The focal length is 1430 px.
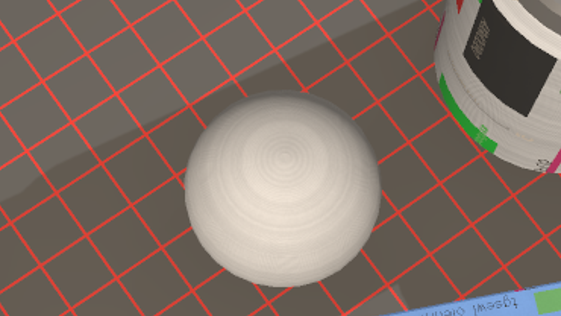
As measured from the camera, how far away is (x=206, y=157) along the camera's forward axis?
1.533 ft

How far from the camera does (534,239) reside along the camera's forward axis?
51.7 centimetres

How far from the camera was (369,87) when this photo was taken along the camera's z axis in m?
0.534

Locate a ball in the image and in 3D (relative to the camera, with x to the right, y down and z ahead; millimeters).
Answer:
(282, 189), at (1, 10, 453)

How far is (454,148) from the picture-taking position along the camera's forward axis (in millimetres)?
527

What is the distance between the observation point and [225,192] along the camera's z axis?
459mm
